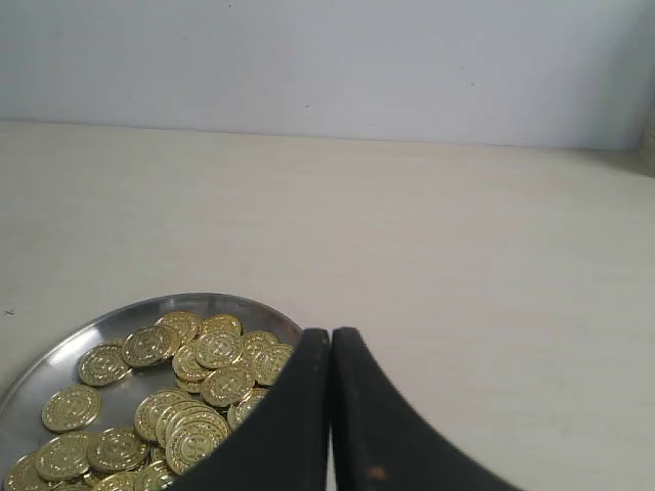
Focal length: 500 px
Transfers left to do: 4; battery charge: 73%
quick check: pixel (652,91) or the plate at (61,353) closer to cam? the plate at (61,353)
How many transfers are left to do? There are 4 transfers left to do.
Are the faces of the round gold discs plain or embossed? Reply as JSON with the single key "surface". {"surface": "embossed"}
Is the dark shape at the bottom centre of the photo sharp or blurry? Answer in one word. Blurry
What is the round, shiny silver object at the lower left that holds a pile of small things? A metal tray or plate
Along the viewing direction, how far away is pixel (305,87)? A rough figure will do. around 65 centimetres
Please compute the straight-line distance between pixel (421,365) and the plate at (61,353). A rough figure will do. around 25 centimetres
